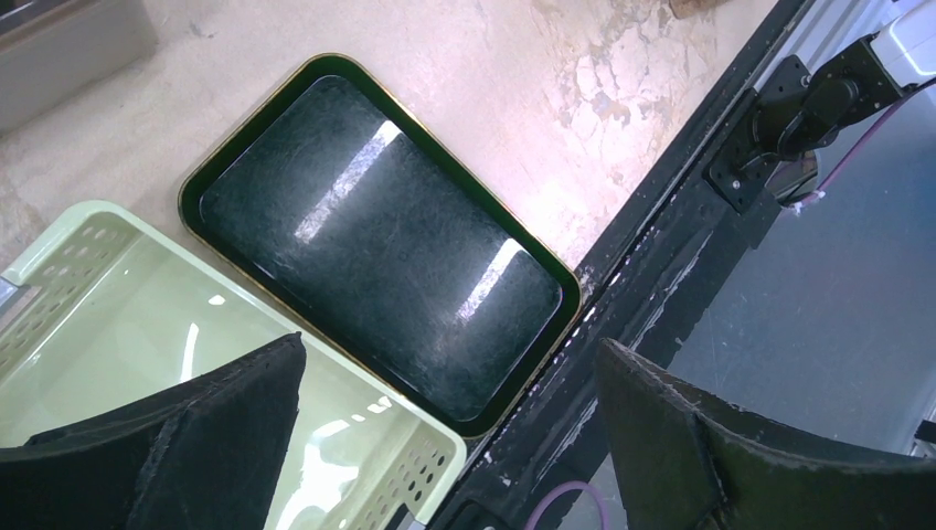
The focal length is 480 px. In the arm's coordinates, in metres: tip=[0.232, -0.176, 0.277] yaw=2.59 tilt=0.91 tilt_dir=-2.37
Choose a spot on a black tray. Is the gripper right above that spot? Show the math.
Black tray: at (332, 201)
Spot straight below the gripper: (367, 307)
Error right in the picture ≈ -0.030 m
Error up in the picture ≈ 0.086 m
Picture right, in the arm's axes = (cos(yaw), sin(yaw)) = (cos(2.59), sin(2.59)) = (-0.852, 0.524)
Picture up, in the arm's axes = (-sin(yaw), cos(yaw)) = (-0.524, -0.852)
Move = error right · picture right + error up · picture up = -0.030 · (-0.852, 0.524) + 0.086 · (-0.524, -0.852) = (-0.020, -0.089) m
Target = tip + move = (0.232, -0.176) + (-0.020, -0.089) = (0.212, -0.265) m
Length of the move = √((-0.020)² + (-0.089)²) = 0.091 m
Lined up (within 0.02 m)? 0.091 ≥ 0.02, so no
